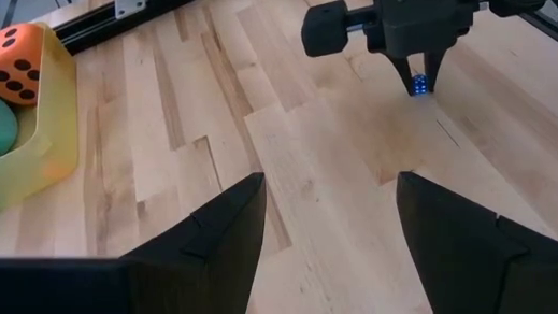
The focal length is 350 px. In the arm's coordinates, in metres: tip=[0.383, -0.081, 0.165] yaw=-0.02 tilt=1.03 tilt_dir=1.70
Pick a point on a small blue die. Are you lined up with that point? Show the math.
Small blue die: pixel (419, 79)
Spot straight below the gripper: (375, 300)
Gap right in the picture ~ 0.066 m
Gap up in the picture ~ 0.189 m
Picture right, in the arm's axes = (cos(yaw), sin(yaw)) = (cos(-0.02), sin(-0.02)) = (1.000, -0.020)
Picture up, in the arm's axes = (-sin(yaw), cos(yaw)) = (0.020, 1.000)
Move = gap right * picture right + gap up * picture up = 0.066 * (1.000, -0.020) + 0.189 * (0.020, 1.000) = (0.070, 0.188) m
New position = tip + move = (0.383, -0.081) + (0.070, 0.188) = (0.453, 0.107) m
Length of the move = sqrt(0.070**2 + 0.188**2) = 0.201 m
Lined up (within 0.02 m)? 0.201 >= 0.02, so no
